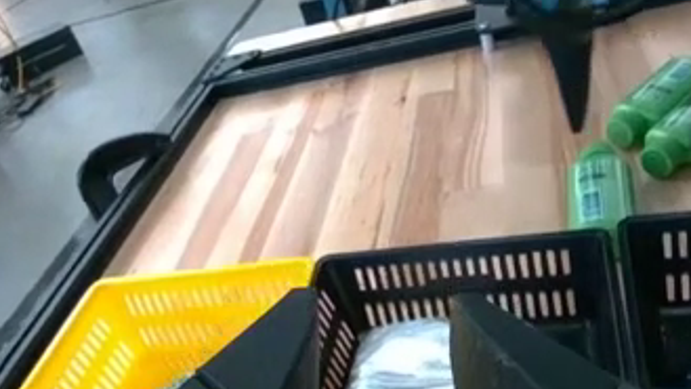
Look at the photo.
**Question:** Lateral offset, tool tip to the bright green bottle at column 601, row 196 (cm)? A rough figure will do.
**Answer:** 15 cm right

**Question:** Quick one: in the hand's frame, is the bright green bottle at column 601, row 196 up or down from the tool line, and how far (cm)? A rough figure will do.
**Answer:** 7 cm down

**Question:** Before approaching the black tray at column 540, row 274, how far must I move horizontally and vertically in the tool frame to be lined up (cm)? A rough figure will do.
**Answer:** 10 cm right / 10 cm down

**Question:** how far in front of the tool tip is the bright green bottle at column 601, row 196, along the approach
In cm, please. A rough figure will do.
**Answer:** 28 cm

